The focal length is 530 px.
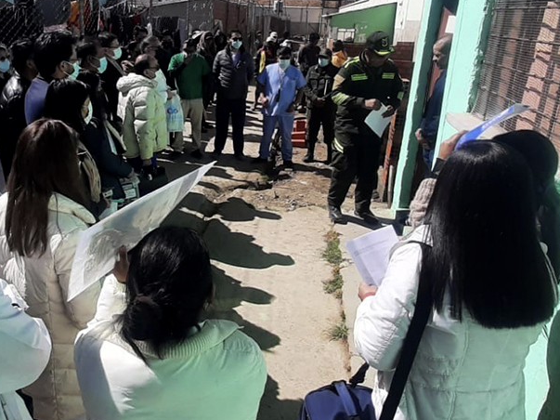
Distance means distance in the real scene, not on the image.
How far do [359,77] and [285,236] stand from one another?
171 centimetres

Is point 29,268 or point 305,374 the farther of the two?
point 305,374

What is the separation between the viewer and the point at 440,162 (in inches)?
103

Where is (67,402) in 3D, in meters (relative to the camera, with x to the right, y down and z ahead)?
(-0.80, 0.72, 1.92)

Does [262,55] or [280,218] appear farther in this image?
[262,55]

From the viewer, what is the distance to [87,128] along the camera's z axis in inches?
111

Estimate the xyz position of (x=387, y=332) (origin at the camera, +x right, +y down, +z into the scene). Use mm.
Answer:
(278, 324, 1487)

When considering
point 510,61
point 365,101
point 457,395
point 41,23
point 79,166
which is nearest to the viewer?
point 457,395

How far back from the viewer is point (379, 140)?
519 centimetres

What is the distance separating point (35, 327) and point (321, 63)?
667cm

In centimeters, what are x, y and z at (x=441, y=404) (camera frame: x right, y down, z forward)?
(43, 53, 155)

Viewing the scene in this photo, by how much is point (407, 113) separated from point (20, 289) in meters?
4.21

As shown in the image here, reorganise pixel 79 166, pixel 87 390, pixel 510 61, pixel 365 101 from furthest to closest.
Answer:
1. pixel 365 101
2. pixel 510 61
3. pixel 79 166
4. pixel 87 390

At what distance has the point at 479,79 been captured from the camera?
3.58 m

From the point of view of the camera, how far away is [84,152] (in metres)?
2.28

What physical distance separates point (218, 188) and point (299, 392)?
3.69 metres

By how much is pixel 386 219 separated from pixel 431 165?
1126 millimetres

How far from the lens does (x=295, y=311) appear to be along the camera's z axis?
3.94m

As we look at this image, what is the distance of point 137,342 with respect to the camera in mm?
1239

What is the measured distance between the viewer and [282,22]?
2417 cm

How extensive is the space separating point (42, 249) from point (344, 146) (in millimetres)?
3867

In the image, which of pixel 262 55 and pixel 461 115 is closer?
pixel 461 115

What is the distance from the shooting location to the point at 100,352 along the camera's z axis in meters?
1.28
